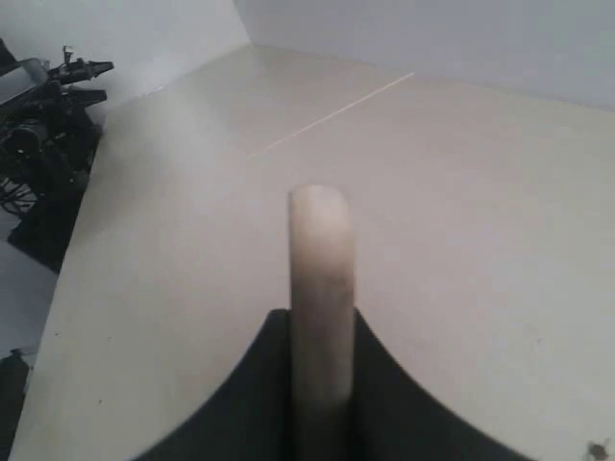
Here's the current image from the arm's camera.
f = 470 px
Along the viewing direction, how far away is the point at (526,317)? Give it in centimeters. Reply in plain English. The camera is separated from the point at (526,317) by 34 centimeters.
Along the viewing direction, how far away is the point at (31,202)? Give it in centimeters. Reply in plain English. The camera is separated from the point at (31,202) by 111 centimeters.
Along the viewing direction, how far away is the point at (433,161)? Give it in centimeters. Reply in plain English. The camera is separated from the point at (433,161) by 59 centimeters.
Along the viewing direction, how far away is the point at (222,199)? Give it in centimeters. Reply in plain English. The camera is separated from the point at (222,199) by 74 centimeters.
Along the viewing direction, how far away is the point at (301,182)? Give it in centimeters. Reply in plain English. The camera is separated from the point at (301,182) by 68 centimeters.
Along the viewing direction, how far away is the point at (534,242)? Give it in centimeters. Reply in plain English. The camera is separated from the point at (534,242) by 40 centimeters.
